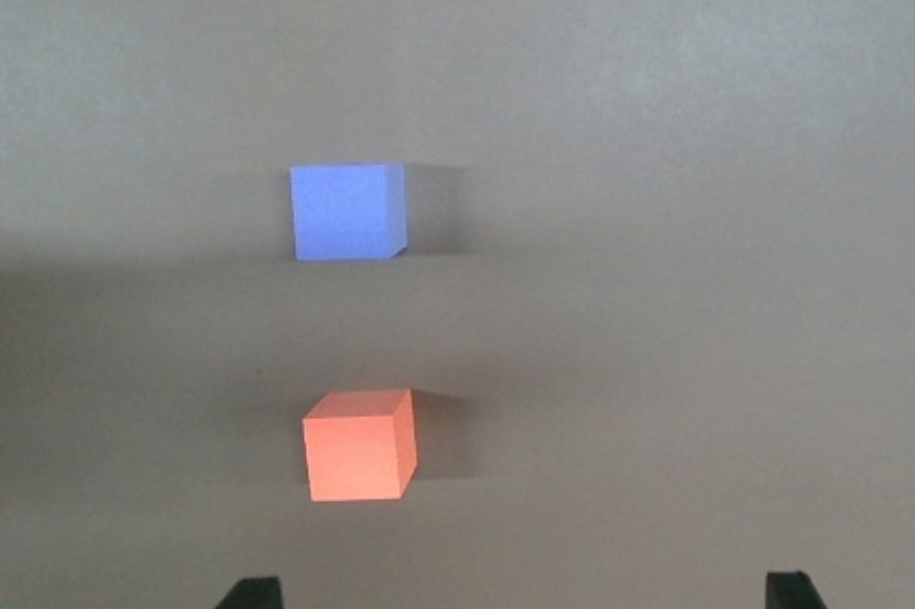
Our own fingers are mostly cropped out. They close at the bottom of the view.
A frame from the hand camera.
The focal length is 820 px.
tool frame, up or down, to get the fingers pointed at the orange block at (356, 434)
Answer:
down
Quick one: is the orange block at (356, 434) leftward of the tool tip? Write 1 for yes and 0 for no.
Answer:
1
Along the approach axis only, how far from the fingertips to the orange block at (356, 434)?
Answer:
approx. 14.9 in
